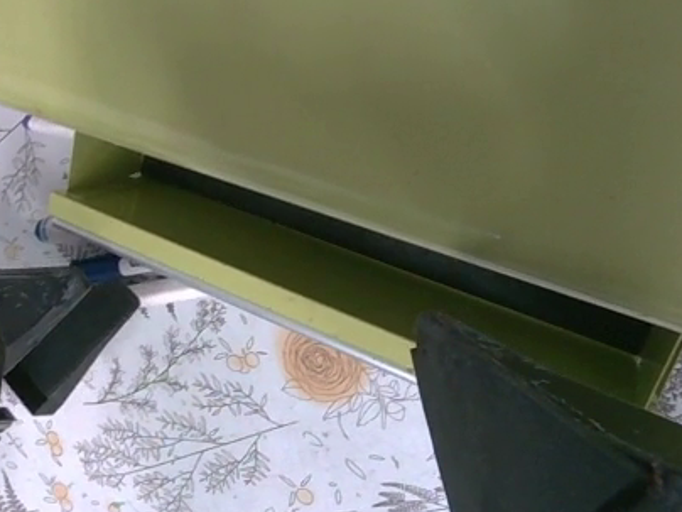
What is the distance between the camera and the spot at pixel (642, 479)? No need to be exact. Tell me briefly. About 8 cm from the camera.
Distance between the spot at pixel (642, 479) and the spot at pixel (39, 332) please
No need to be exact. Tell me briefly. approx 25 cm
Determine the distance from the spot at pixel (237, 357) to the spot at pixel (515, 188). No need to be exact. Tell me briefly. My estimate is 27 cm.
Work out whether the spot at pixel (515, 188) or the spot at pixel (230, 475) is the more distant one. Tell me briefly. The spot at pixel (230, 475) is farther.
How far back is the spot at pixel (39, 332) relative to the spot at pixel (64, 43), as seen by the camera? No need to be exact. Tell me briefly. Around 12 cm, I think.
How far off is the spot at pixel (237, 357) from whoever took this picture? No need to be exact. Tell me briefly. The depth is 38 cm.
what's the real distance the spot at pixel (64, 43) to the spot at pixel (470, 100)
No need to be exact. Tell me briefly. Estimated: 9 cm.
Quick sanity check: the spot at pixel (470, 100) more than 10 cm out from the camera? Return a boolean. true
